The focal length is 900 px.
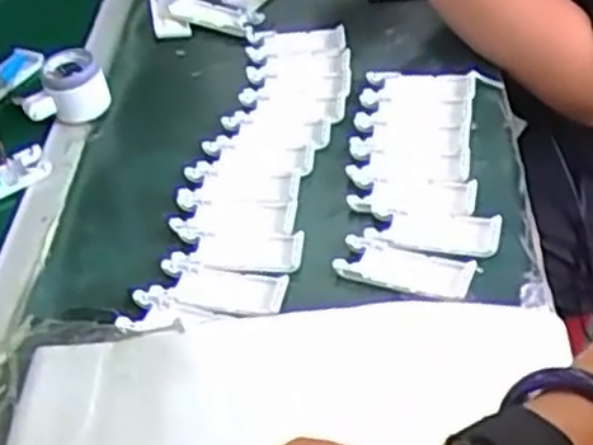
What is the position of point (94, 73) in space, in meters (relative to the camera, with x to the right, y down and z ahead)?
(-0.195, -0.145, 0.866)

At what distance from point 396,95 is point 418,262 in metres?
0.22

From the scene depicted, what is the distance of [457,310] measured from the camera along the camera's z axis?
66.2cm

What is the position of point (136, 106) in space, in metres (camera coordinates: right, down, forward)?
(-0.166, -0.121, 0.932)

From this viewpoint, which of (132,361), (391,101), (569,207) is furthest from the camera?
(569,207)

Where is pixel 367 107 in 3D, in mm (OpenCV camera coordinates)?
(67, -109, 860)

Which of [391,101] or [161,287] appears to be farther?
[391,101]

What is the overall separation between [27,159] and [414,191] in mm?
359

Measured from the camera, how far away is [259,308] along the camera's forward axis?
0.69m

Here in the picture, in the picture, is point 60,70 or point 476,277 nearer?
point 476,277

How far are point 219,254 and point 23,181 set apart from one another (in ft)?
0.72

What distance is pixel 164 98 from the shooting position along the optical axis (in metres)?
0.95

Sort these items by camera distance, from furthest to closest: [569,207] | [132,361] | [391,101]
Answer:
[569,207]
[391,101]
[132,361]

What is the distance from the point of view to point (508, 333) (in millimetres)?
662

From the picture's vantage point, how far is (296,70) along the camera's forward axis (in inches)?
36.09

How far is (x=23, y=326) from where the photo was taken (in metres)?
0.69

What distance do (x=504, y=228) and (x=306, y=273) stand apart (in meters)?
0.17

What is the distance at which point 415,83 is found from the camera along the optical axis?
2.890ft

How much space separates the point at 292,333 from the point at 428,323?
9.8 cm

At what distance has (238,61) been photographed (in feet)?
3.13

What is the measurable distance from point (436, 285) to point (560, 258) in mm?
360

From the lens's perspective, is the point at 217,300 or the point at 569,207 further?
the point at 569,207

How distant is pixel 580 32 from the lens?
3.004 feet
